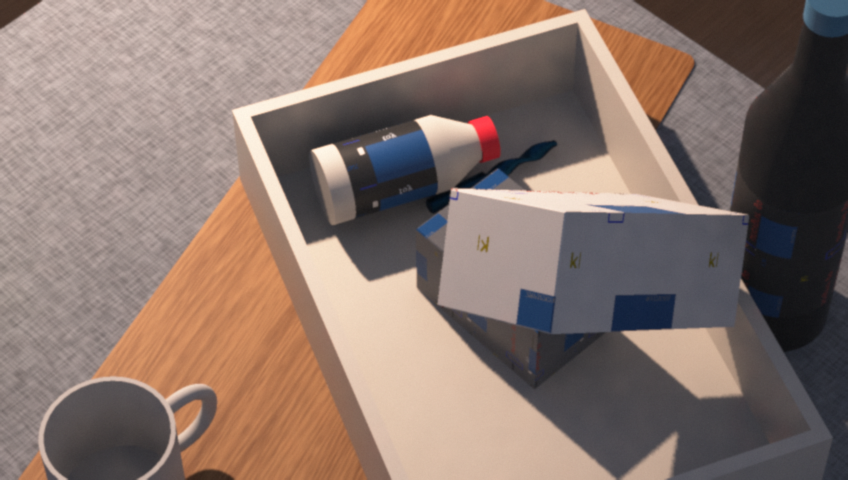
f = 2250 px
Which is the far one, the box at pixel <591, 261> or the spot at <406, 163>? spot at <406, 163>
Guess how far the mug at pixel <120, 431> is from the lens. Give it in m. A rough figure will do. 1.4
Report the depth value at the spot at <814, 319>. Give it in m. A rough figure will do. 1.5
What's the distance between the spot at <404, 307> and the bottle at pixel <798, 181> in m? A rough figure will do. 0.3
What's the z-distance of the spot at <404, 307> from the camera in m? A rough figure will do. 1.5
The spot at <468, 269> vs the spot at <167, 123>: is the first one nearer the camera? yes
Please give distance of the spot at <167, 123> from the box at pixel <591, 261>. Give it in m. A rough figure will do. 0.4
